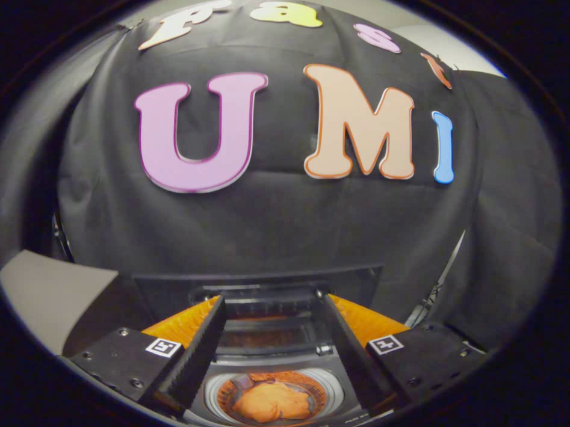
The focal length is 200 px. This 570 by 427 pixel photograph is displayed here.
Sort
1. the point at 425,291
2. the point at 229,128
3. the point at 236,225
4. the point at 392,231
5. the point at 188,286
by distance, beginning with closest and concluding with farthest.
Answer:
the point at 188,286 → the point at 229,128 → the point at 236,225 → the point at 392,231 → the point at 425,291

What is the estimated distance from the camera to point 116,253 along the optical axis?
38.0 cm

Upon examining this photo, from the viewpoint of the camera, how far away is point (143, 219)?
0.381 metres

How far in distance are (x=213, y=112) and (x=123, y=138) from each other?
0.238 metres

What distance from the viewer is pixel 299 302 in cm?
23.5

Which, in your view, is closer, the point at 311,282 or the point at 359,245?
the point at 311,282

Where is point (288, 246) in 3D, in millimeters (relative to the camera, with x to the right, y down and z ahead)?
(9, 87, 450)

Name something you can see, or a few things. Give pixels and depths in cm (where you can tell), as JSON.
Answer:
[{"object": "washing machine", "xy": [274, 363]}, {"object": "raised lid", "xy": [263, 284], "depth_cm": 23.0}]

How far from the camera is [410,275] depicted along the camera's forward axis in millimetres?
575

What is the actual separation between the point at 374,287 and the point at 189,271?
0.419 metres

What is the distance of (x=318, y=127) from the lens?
369 mm

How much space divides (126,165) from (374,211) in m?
0.620

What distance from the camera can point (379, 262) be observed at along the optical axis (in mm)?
520

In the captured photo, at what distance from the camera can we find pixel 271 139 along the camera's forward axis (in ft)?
1.214

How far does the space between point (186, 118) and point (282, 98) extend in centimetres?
20.5

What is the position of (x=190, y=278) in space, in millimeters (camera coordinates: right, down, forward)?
(-117, 92, 212)

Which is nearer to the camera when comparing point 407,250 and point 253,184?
point 253,184

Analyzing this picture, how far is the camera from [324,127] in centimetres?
37.0
